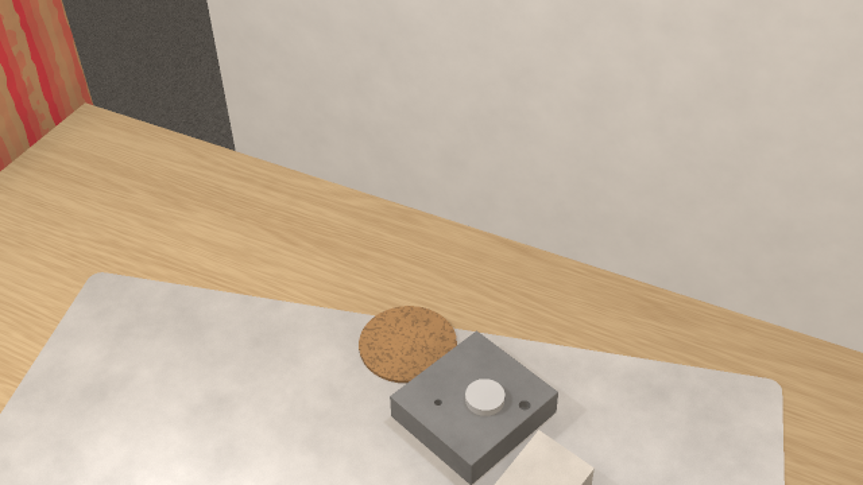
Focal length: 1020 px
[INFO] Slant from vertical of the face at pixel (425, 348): 90°
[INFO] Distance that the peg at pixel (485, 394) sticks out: 0.008 m
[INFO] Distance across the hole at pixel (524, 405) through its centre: 0.010 m
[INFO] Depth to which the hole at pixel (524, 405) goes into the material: 0.008 m
